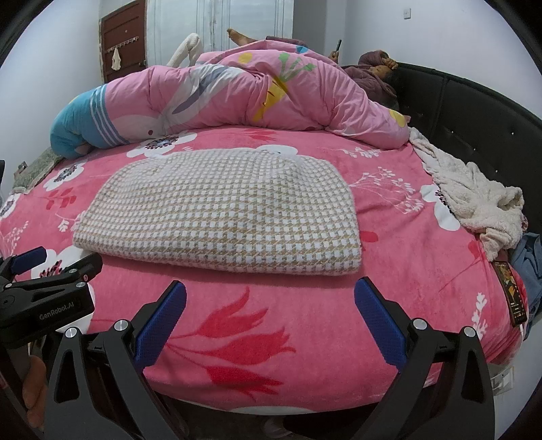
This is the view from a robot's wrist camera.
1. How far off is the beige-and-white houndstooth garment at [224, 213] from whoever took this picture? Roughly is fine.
The distance from the camera to the beige-and-white houndstooth garment at [224, 213] is 25 cm.
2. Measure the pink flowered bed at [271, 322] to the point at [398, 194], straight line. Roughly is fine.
A string stretched from the pink flowered bed at [271, 322] to the point at [398, 194] would measure 38 cm.
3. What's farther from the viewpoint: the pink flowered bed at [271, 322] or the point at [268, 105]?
Between the pink flowered bed at [271, 322] and the point at [268, 105], the object deeper in the scene is the point at [268, 105].
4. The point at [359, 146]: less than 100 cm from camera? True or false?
true
